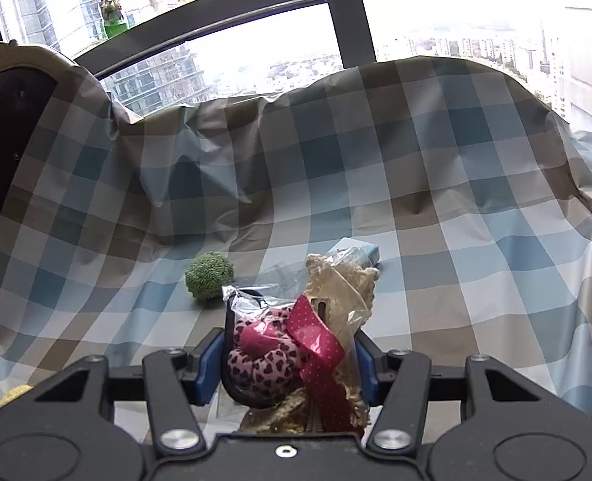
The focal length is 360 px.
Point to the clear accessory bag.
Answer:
[304, 331]

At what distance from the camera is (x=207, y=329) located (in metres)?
0.421

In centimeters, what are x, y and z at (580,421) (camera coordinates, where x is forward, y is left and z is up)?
(4.9, -5.6, -3.5)

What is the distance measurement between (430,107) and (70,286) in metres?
0.687

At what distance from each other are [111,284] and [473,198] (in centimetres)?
59.9

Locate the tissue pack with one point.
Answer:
(356, 252)

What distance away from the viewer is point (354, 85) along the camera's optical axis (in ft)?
1.843

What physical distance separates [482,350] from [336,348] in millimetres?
254

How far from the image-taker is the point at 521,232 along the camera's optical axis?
0.412 meters

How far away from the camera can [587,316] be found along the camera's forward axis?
252 mm

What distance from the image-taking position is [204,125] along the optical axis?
639mm

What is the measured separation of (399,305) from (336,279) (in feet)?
0.889

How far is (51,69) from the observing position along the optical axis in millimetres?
569

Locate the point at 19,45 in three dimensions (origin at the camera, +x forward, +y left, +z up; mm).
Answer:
(543, 605, 434)

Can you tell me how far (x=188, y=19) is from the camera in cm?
68.6

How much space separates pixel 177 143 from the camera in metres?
0.615

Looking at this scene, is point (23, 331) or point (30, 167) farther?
point (30, 167)

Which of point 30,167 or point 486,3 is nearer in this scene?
point 30,167

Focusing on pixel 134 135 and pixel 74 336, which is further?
pixel 134 135
